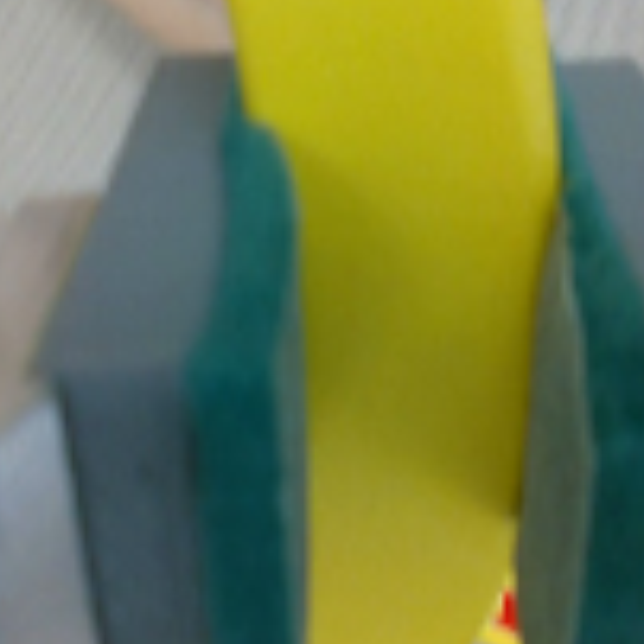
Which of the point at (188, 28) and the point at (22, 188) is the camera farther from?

The point at (22, 188)

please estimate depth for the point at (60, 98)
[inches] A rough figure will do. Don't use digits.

Seven inches

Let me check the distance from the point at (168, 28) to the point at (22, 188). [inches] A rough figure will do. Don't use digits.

Two inches

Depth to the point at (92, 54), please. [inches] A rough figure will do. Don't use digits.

Seven inches

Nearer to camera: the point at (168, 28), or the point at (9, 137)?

The point at (168, 28)

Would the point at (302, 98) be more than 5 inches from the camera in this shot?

No

